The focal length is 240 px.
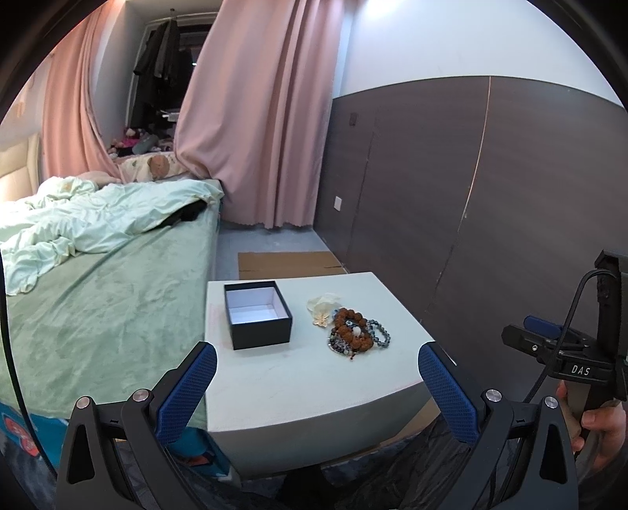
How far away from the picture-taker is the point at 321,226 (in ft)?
6.387

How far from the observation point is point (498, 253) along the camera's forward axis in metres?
0.588

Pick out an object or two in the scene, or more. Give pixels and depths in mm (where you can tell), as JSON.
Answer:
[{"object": "white table", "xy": [298, 376], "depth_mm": 349}, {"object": "green cover", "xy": [90, 298]}, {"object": "open black box", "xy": [257, 314], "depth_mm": 459}, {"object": "dark panelled wall", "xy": [451, 188], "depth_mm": 742}]

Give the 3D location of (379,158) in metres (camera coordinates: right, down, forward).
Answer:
(0.335, -0.604, 1.148)

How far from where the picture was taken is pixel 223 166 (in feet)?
5.093

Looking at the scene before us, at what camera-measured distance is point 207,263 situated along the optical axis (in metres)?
0.626

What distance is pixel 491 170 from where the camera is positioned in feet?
1.863

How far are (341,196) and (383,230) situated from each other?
54.6 centimetres

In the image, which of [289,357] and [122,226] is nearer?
[289,357]

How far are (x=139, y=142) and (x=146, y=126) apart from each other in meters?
0.247

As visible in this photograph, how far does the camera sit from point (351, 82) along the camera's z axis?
4.487 ft

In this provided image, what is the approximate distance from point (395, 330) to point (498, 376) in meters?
0.481

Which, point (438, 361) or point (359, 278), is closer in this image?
point (438, 361)

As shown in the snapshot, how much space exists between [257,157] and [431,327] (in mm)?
1557

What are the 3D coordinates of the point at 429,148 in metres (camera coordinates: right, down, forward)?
(0.463, -0.507, 0.809)

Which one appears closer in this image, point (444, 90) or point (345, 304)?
point (345, 304)

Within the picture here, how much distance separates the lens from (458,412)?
0.216ft

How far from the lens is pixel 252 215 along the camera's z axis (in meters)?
1.848
